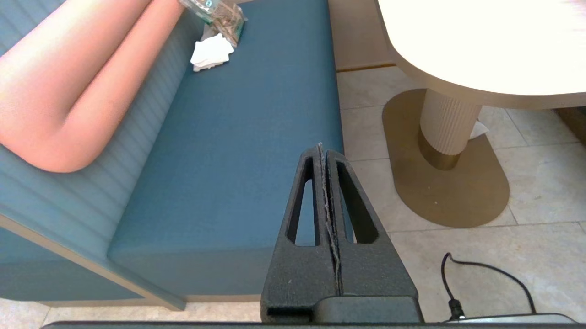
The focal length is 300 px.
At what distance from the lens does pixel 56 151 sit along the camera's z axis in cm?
52.6

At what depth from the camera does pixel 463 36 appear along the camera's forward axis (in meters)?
0.41

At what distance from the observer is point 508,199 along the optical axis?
104.1cm

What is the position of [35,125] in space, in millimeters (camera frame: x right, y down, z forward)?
(-426, -74, 493)

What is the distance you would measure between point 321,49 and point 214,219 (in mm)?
639

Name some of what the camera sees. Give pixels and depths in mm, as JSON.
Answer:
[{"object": "table pedestal", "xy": [446, 132], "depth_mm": 1024}]

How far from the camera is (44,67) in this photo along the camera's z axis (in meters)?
0.53

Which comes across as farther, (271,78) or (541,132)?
(541,132)

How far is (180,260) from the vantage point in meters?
0.65

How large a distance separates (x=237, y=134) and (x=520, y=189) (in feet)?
3.31

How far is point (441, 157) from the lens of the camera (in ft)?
3.66

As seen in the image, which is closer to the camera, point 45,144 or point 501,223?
point 45,144

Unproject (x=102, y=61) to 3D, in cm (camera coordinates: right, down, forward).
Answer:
(-41.7, -23.7, 65.2)

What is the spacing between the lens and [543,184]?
3.478 feet

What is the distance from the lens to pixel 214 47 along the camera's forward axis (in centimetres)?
103.9

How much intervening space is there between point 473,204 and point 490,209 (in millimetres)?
54

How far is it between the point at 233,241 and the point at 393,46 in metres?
0.45

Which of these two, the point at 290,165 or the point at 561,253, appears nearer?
the point at 290,165
